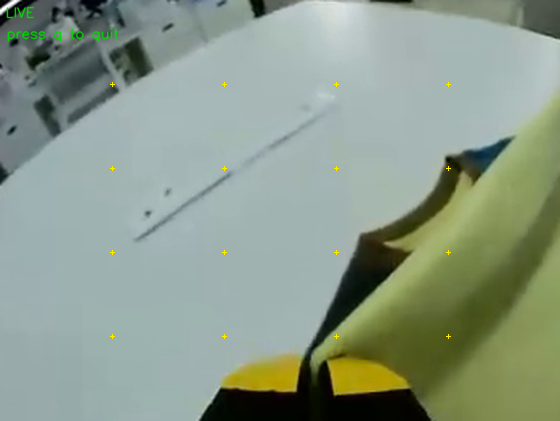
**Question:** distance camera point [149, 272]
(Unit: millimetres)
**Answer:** 298 millimetres from the camera.

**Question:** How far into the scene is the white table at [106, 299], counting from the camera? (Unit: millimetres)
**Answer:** I'd estimate 289 millimetres.

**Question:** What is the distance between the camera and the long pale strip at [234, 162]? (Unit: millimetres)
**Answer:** It's about 377 millimetres away.

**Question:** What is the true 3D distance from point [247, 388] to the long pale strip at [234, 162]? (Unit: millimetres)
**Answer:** The distance is about 309 millimetres.

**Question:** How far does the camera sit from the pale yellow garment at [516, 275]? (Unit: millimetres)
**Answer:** Depth: 166 millimetres.

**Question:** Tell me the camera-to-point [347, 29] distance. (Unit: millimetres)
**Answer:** Approximately 619 millimetres.

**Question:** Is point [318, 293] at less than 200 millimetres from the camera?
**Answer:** No

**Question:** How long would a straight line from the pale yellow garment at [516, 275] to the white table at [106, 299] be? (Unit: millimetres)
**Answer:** Straight line: 335 millimetres.

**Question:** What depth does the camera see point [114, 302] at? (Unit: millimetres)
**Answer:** It's 285 millimetres away.

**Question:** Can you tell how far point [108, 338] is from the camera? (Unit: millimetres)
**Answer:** It's 258 millimetres away.

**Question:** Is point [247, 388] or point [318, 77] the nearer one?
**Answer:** Point [247, 388], it seems.

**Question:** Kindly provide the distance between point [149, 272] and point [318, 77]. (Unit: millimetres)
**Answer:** Close to 358 millimetres.

